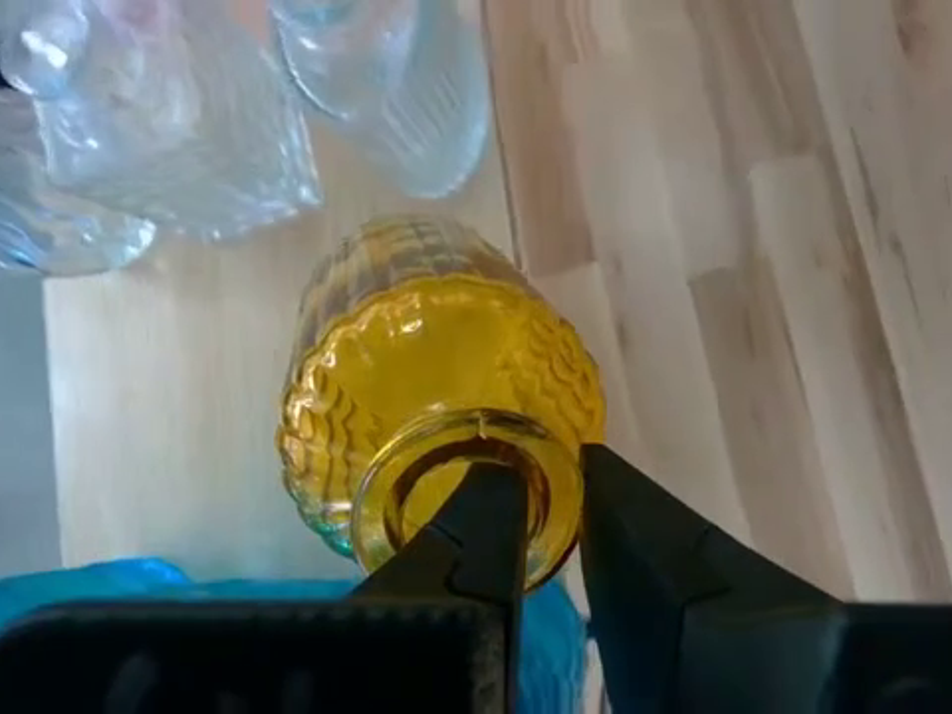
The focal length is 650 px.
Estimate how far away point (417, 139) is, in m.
0.198
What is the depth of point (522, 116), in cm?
37.5
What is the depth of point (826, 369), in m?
0.329
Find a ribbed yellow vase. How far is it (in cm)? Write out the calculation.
Pixel: (445, 379)
Edge pixels: (290, 371), (601, 433)
Span in pixels = √((601 − 290)² + (433 − 371)²) = 317 px
Physical span ≈ 5.5 cm
Depth = focal length × physical span / span in pixels = 650 × 5.5 / 317 = 11.3 cm
